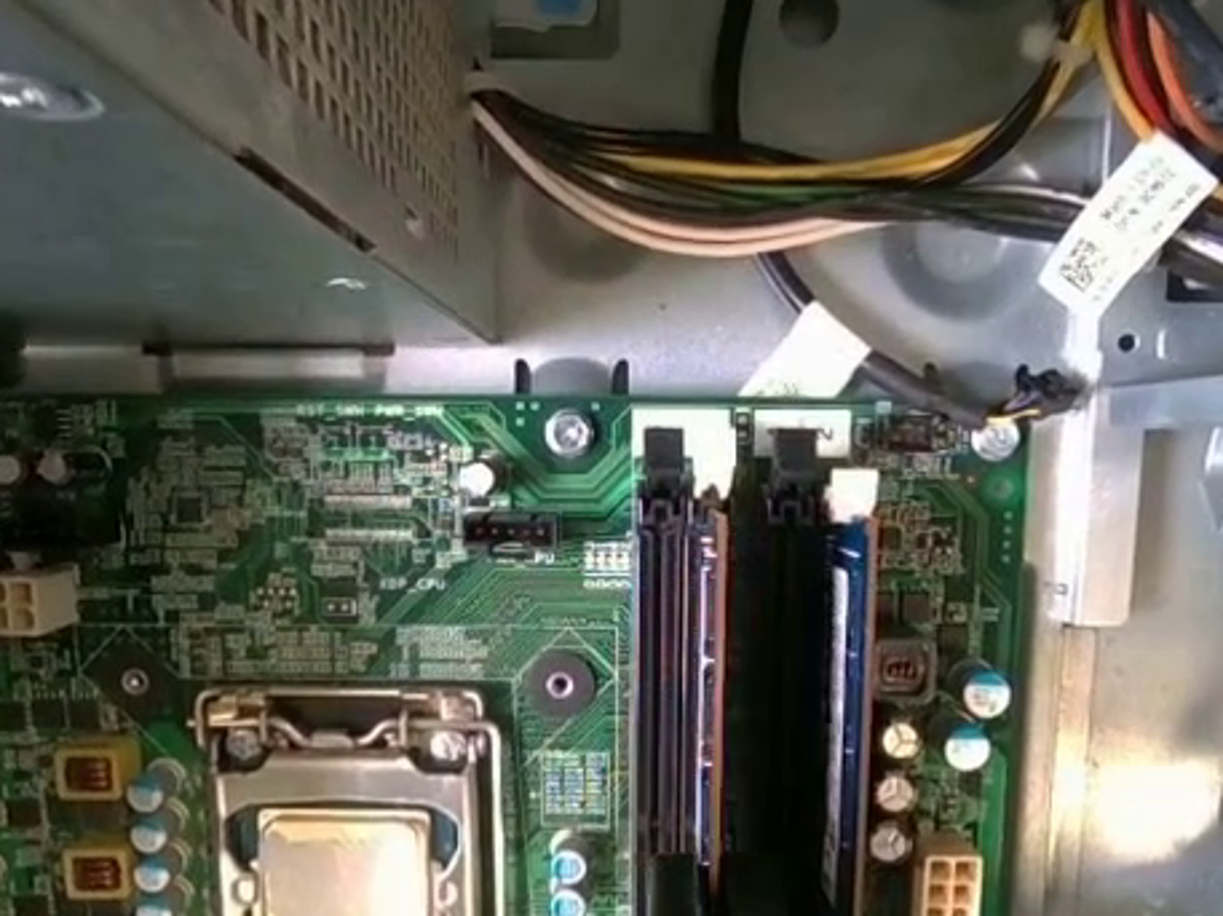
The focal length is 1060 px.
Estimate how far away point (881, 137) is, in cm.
18.1
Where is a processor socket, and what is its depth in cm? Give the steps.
Pixel: (357, 815)
Endpoints: (219, 867), (501, 836)
Size in the image = sqrt((501 - 219)**2 + (867 - 836)**2) = 284 px
Real size ~ 5.0 cm
Distance from the camera = focal length * real size / size in the image = 1060 * 5.0 / 284 = 18.7 cm
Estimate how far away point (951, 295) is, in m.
0.19
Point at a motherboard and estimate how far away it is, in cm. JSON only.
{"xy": [204, 716], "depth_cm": 18.4}
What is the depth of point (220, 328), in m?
0.16
